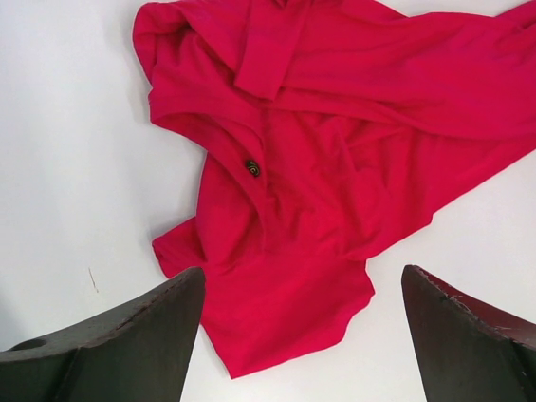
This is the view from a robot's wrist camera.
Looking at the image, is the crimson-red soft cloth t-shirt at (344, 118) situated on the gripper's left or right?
right
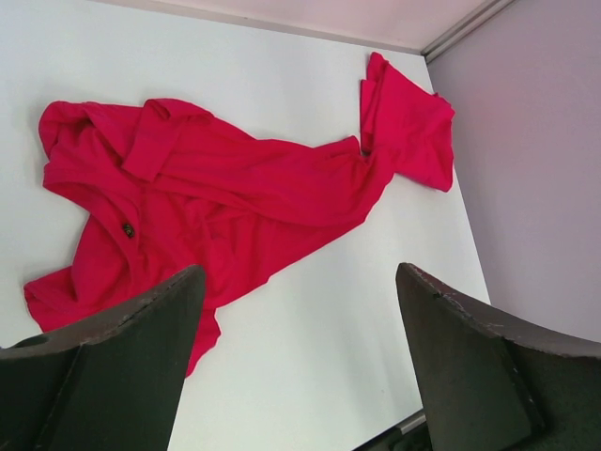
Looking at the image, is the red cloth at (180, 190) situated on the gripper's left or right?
left
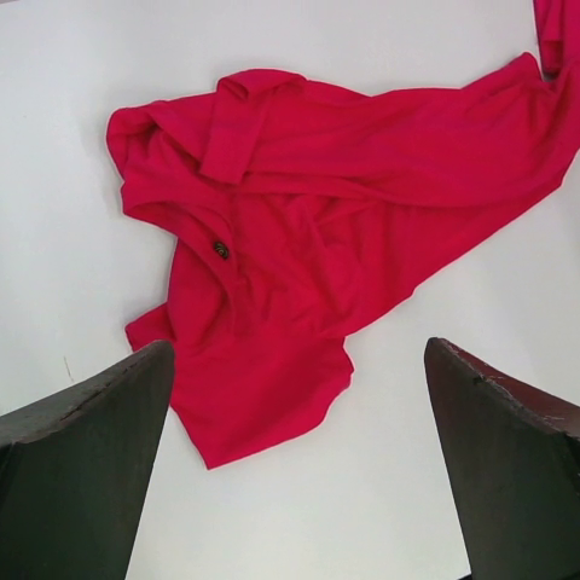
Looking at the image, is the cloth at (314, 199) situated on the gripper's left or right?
right
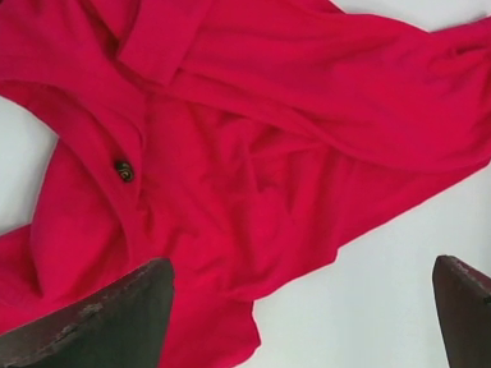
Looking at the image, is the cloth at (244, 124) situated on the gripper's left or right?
left
